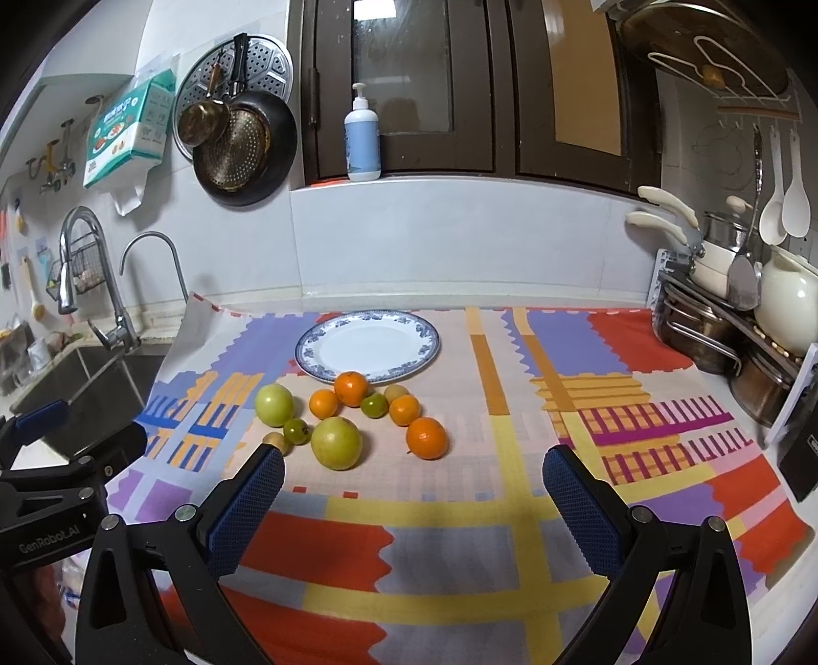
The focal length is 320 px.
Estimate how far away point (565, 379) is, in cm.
39.7
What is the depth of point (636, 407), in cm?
33.4
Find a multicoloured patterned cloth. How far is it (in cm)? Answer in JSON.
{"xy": [396, 559], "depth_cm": 20.4}
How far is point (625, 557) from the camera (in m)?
0.051
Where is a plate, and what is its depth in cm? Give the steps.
Position in the image: (384, 345)
Endpoints: (296, 346), (439, 346)
Span in the image = 439 - 296 = 143 px
Physical span ≈ 22.2 cm
Depth = focal length × physical span / span in the image = 320 × 22.2 / 143 = 49.7 cm
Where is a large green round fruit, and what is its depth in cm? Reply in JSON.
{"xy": [336, 442], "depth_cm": 26.8}
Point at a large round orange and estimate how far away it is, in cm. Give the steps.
Position in the image: (427, 439)
Endpoints: (426, 417), (426, 459)
Span in the image = 459 - 417 = 42 px
Physical span ≈ 4.0 cm
Depth = focal length × physical span / span in the image = 320 × 4.0 / 42 = 30.5 cm
